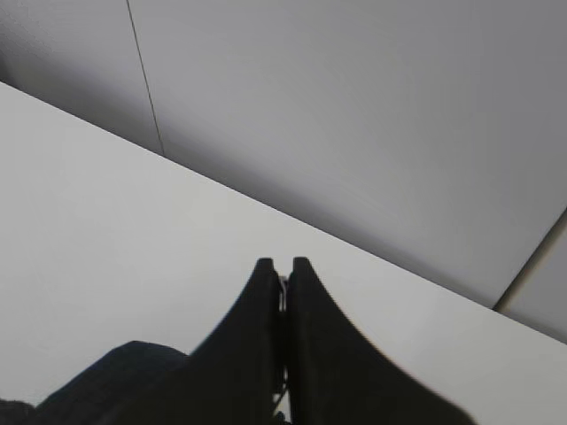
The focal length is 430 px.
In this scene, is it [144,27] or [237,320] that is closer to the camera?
[237,320]

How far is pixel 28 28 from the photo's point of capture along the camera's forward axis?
22.23 inches

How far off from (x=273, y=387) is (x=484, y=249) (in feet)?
1.01

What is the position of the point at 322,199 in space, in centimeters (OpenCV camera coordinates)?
(3.5, 0.3, 41.8)

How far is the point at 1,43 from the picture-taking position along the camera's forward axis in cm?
64.7

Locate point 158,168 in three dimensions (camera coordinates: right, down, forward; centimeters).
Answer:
(-13.7, -3.0, 46.7)

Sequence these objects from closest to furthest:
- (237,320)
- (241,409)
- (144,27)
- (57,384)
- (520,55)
1. (241,409)
2. (237,320)
3. (520,55)
4. (57,384)
5. (144,27)

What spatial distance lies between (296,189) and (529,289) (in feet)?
0.71

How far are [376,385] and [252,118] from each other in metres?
0.36

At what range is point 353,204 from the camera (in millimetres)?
394

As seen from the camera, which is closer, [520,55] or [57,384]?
[520,55]

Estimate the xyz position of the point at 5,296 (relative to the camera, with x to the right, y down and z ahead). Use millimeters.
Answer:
(-233, 83, 364)

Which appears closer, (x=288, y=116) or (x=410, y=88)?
(x=410, y=88)

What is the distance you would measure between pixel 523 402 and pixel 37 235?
0.42 metres

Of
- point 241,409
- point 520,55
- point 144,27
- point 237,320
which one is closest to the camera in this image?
point 241,409

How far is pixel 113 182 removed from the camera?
45.3 cm

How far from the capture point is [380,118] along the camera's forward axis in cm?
31.4

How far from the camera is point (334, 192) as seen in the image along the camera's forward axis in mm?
400

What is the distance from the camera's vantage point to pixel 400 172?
0.34 m

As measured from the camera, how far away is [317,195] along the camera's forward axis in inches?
16.45

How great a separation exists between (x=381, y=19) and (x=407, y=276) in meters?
0.21

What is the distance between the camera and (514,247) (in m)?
0.31

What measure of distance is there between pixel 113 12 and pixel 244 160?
0.633 feet
